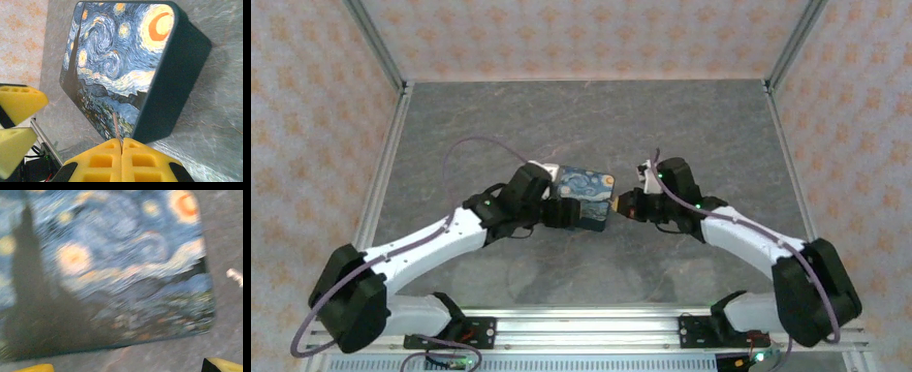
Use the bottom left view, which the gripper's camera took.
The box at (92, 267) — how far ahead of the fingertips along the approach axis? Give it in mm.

62 millimeters

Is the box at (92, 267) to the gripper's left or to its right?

left

